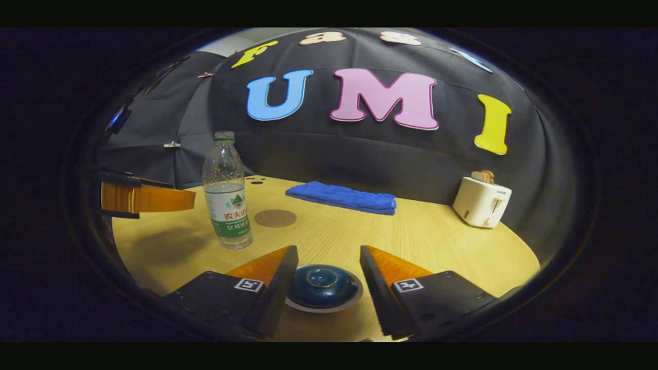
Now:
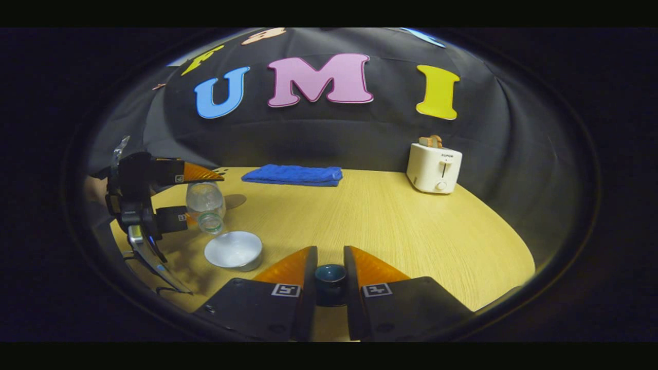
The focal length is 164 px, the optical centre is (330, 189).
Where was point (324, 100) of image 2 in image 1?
[390, 121]
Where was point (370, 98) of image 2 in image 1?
[435, 126]
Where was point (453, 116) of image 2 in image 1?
[504, 151]
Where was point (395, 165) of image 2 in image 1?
[443, 197]
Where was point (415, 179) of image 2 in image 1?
[466, 213]
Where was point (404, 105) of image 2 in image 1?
[463, 136]
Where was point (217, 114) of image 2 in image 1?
[269, 117]
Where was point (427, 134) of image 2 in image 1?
[480, 169]
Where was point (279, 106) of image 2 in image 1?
[342, 120]
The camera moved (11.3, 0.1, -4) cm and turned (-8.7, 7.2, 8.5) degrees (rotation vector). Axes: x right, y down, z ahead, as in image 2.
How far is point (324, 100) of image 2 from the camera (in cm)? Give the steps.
In image 1: (390, 121)
Lens distortion: too large to triangulate
Depth ~ 50.4 cm
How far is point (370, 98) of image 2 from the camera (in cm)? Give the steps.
In image 1: (435, 126)
Lens distortion: too large to triangulate
Depth ~ 47.8 cm
